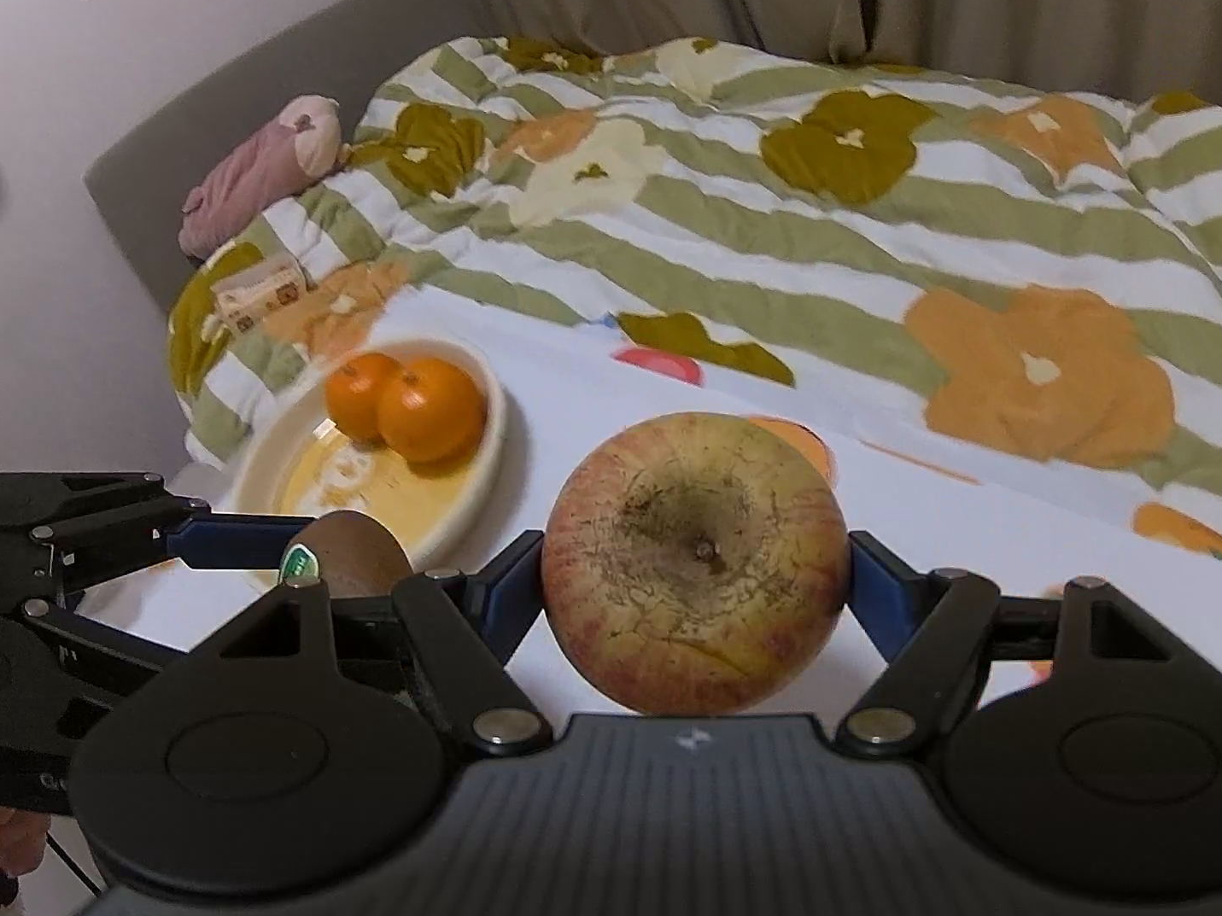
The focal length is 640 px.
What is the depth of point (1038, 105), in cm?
83.6
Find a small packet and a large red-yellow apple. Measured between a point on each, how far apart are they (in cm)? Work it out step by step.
Small packet: pixel (251, 294), depth ≈ 82.3 cm
Large red-yellow apple: pixel (697, 560), depth ≈ 11.5 cm
Gap in the image plane ≈ 71.5 cm
Depth gap = 82.3 − 11.5 = 70.8 cm
Distance = √(gap in the image plane² + depth gap²) = √(71.5² + 70.8²) = 100.6 cm
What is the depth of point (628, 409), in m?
0.36
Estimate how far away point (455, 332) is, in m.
0.45
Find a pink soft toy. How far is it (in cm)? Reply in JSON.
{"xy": [298, 148], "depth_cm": 93.8}
